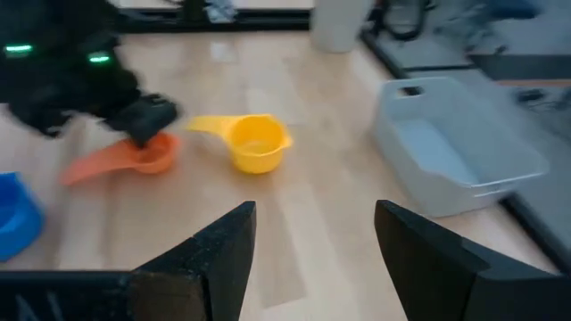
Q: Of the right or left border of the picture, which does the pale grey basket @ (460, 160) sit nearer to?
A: Right
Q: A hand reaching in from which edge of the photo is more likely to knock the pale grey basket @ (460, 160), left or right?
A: Right
